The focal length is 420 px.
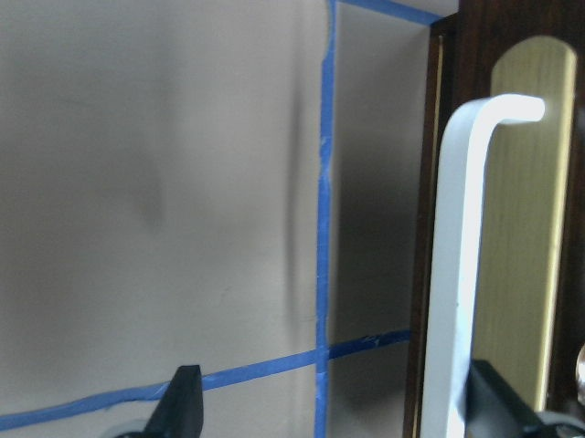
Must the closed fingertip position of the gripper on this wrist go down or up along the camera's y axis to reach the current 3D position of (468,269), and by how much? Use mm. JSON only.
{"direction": "up", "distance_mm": 41}

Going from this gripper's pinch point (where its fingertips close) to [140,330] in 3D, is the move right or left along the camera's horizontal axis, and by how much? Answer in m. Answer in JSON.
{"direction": "left", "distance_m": 0.098}

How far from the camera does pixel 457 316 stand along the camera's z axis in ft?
0.453

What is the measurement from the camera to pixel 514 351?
0.166 meters

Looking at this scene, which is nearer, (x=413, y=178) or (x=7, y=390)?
(x=7, y=390)

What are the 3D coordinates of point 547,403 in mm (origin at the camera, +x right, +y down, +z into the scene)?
(94, 68, 157)

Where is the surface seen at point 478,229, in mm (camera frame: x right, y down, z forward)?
(61, 3, 140)

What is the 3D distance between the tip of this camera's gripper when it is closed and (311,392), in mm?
148

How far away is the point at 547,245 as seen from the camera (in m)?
0.157

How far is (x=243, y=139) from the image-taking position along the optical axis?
25.2 centimetres

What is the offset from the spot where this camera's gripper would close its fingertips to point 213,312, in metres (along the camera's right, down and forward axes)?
(-0.061, -0.003, 0.093)

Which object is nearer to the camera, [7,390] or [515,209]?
[515,209]

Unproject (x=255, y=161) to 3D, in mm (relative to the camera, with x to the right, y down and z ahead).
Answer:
(-24, -36, 257)

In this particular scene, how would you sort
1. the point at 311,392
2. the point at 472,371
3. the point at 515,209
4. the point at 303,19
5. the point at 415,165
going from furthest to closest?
the point at 415,165
the point at 311,392
the point at 303,19
the point at 515,209
the point at 472,371

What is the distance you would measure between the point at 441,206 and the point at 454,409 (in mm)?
68

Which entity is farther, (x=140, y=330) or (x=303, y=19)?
(x=303, y=19)

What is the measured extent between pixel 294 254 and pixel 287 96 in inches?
3.95

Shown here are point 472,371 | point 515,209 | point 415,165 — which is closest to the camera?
point 472,371

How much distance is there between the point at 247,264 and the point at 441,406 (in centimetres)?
14.6

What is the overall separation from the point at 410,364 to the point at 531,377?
0.596 ft

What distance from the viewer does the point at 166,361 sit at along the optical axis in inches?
9.54

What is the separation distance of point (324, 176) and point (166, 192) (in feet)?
0.339

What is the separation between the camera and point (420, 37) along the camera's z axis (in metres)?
0.311

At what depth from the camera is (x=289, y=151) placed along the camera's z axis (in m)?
0.267

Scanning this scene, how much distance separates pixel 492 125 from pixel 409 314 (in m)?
0.218

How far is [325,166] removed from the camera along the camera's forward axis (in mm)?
282

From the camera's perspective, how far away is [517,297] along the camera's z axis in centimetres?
16.5
